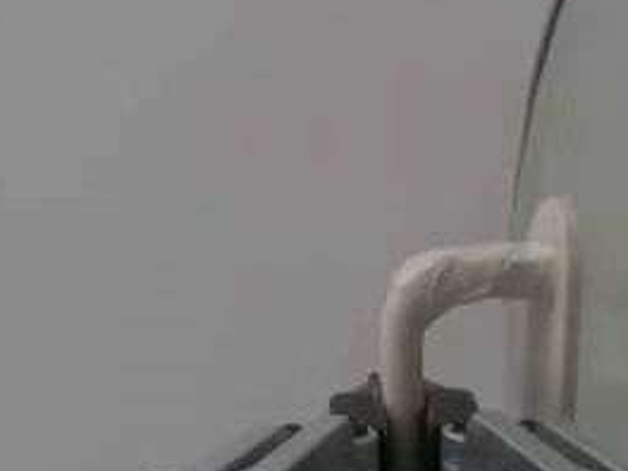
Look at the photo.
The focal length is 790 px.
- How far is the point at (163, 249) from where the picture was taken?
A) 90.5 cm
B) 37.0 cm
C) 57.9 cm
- C) 57.9 cm
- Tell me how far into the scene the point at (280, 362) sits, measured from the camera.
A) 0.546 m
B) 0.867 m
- A) 0.546 m
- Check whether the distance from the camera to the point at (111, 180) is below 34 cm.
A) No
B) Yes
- A) No
